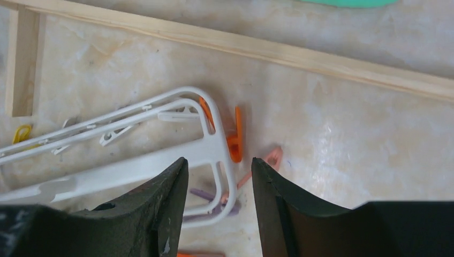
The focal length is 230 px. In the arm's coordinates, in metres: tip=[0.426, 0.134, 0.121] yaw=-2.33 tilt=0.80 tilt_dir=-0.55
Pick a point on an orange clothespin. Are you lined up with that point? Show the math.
Orange clothespin: at (234, 138)
Where the gripper would land, going straight down: (241, 140)
Error right in the picture ~ -0.008 m
Error up in the picture ~ 0.002 m
Picture right, in the arm's axes = (cos(yaw), sin(yaw)) = (cos(-2.33), sin(-2.33)) = (-0.688, -0.725)
Picture up, in the arm's axes = (-sin(yaw), cos(yaw)) = (0.725, -0.688)
Move = error right * picture right + error up * picture up = -0.008 * (-0.688, -0.725) + 0.002 * (0.725, -0.688) = (0.007, 0.004) m
Goal = tip + move = (0.426, 0.134) + (0.007, 0.004) = (0.433, 0.138) m
Length of the move = sqrt(0.007**2 + 0.004**2) = 0.008 m
Lined up (within 0.02 m)? 0.008 < 0.02, so yes
